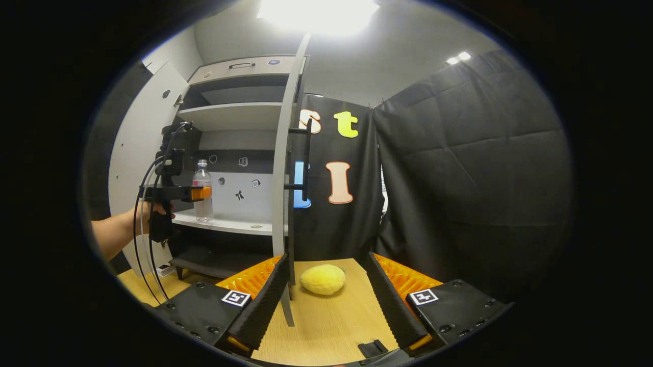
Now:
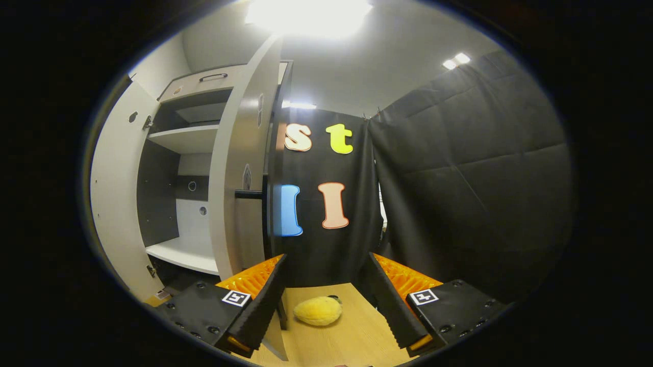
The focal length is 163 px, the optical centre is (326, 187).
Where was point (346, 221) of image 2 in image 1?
[350, 197]
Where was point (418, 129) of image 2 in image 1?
[417, 116]
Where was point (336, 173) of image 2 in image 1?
[343, 153]
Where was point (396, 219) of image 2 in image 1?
[396, 196]
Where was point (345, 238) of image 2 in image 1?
[349, 213]
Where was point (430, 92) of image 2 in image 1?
[428, 84]
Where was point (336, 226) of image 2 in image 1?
[342, 201]
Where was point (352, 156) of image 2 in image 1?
[357, 140]
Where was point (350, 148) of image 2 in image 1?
[355, 132]
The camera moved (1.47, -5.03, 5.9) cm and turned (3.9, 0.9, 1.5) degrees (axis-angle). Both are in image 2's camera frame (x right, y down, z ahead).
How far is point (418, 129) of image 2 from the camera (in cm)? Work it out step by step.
Match in image 1: (417, 116)
Lens distortion: too large to triangulate
Depth by eye ≈ 42.7 cm
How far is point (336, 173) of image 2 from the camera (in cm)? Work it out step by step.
Match in image 1: (343, 153)
Lens distortion: small
With the camera's turn undone = (343, 153) rotated by (-3.9, -0.9, -1.5) degrees = (339, 164)
Shift in y = 164 - 173 = -9 px, too small to triangulate
Depth by eye ≈ 57.0 cm
